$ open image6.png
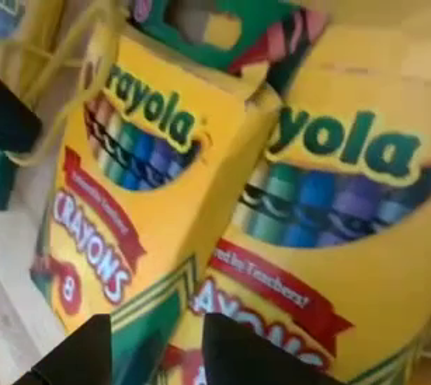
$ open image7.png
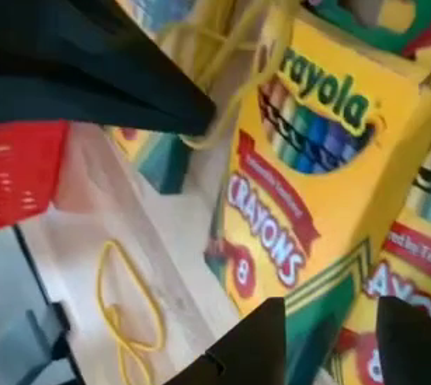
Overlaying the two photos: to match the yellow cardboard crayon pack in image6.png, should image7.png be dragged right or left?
left
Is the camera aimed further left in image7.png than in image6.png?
yes
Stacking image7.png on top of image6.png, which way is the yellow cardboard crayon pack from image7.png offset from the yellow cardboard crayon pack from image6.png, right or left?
right
